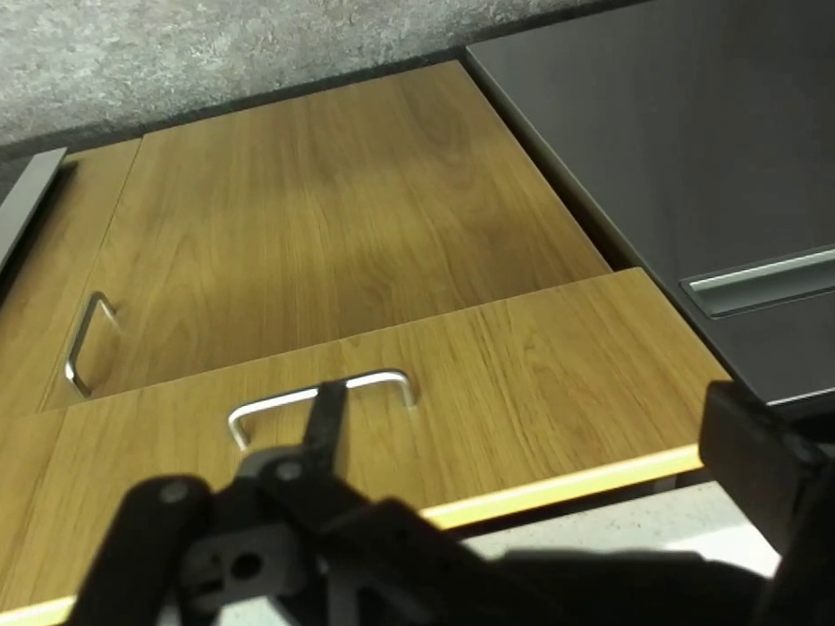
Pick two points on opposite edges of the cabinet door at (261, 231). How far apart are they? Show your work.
Physical size ≈ 42.8 cm
Endpoints: (94, 273), (534, 165)
Apparent size = √((534 − 94)² + (273 − 165)²) = 453 px
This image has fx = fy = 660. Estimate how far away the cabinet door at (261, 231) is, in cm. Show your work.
Distance from the camera = focal length × physical size / apparent size = 660 × 42.8 / 453 = 62.4 cm
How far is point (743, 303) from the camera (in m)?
0.426
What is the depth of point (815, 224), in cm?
47.4
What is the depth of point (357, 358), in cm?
41.0
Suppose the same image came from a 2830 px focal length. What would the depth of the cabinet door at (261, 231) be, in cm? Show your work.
Distance from the camera = focal length × physical size / apparent size = 2830 × 42.8 / 453 = 267.4 cm
